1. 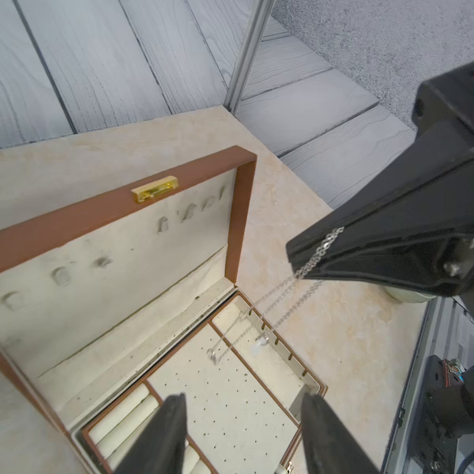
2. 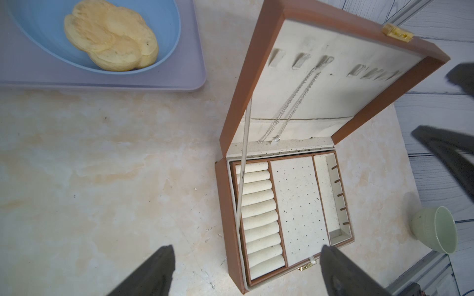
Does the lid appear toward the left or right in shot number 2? Right.
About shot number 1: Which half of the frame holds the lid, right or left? Left.
